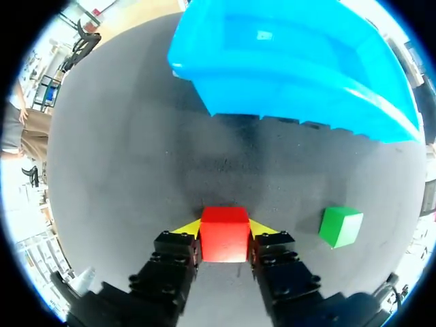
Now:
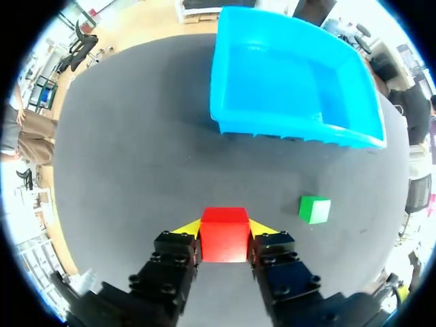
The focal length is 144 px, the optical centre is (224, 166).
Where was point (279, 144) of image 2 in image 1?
[298, 133]
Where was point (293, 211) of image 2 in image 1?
[314, 228]
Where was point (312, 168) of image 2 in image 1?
[340, 168]
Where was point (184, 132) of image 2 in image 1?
[163, 118]
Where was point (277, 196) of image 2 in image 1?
[293, 208]
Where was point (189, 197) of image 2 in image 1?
[168, 207]
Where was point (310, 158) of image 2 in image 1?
[338, 154]
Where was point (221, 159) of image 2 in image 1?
[212, 154]
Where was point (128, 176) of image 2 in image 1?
[103, 176]
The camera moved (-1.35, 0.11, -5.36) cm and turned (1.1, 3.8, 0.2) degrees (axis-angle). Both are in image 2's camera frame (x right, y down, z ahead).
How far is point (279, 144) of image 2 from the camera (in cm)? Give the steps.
Same point in image 1: (298, 133)
Lens distortion: too large to triangulate
Estimated depth ~ 16.2 cm
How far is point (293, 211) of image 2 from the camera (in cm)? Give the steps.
Same point in image 1: (314, 228)
Lens distortion: too large to triangulate
Estimated depth ~ 16.3 cm
